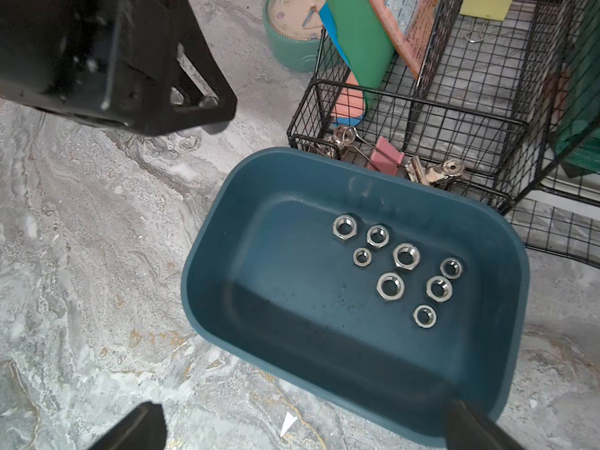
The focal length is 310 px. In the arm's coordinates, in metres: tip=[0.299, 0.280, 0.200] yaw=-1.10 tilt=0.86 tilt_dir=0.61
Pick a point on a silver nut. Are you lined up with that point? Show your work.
Silver nut: pixel (391, 286)
Where the gripper would land if lowered straight down: (337, 395)
Error right in the picture ≈ 0.048 m
Error up in the picture ≈ 0.086 m
Picture right, in the arm's axes = (cos(yaw), sin(yaw)) = (cos(-1.10), sin(-1.10)) = (0.454, -0.891)
Picture up, in the arm's axes = (-sin(yaw), cos(yaw)) = (0.891, 0.454)
Move = error right * picture right + error up * picture up = 0.048 * (0.454, -0.891) + 0.086 * (0.891, 0.454) = (0.098, -0.004) m
Goal = tip + move = (0.299, 0.280) + (0.098, -0.004) = (0.397, 0.276) m
Distance to move = sqrt(0.098^2 + (-0.004)^2) = 0.098 m
Lined up (within 0.02 m)? 0.098 >= 0.02, so no
